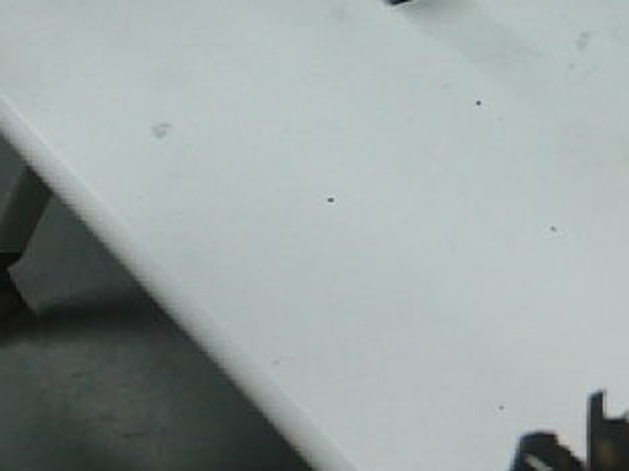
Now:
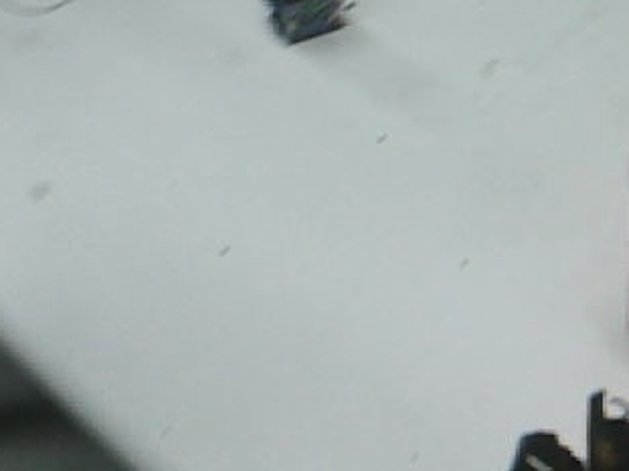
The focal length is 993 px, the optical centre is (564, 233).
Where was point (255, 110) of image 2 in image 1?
[358, 68]
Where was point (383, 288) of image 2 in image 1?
[472, 250]
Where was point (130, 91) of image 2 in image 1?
[241, 43]
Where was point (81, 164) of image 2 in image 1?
[195, 111]
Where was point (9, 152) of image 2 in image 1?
[128, 94]
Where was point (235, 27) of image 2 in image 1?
out of view
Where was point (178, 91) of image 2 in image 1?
[286, 45]
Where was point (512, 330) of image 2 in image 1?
[593, 300]
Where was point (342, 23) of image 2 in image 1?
out of view
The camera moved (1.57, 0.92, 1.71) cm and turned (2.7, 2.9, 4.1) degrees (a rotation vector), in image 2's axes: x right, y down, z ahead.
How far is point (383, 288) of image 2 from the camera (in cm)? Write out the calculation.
Match in image 1: (472, 250)
Lens distortion: small
Corrected for the turn = (472, 250) rotated by (-2.7, -2.9, -4.1) degrees = (424, 305)
Shift in x = 424 - 383 = 41 px
Pixels from centre = 424 - 564 = -140 px
Depth = (focal length × move right - pixels from centre × move ahead) / shift = (993 × 1.57 - (-140) × 1.71) / 41 = (1559.01 - (-239.4)) / 41 = 1798.41 / 41 = 43.9 cm
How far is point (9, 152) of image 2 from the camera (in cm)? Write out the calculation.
Match in image 1: (128, 94)
Lens distortion: too large to triangulate
Estimated depth ≈ 48.1 cm
